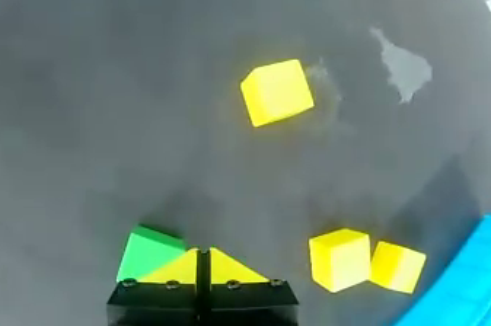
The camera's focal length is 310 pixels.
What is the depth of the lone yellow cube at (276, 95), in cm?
17.4
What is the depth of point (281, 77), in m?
0.167
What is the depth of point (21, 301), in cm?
15.9
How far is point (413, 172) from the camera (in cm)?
20.3
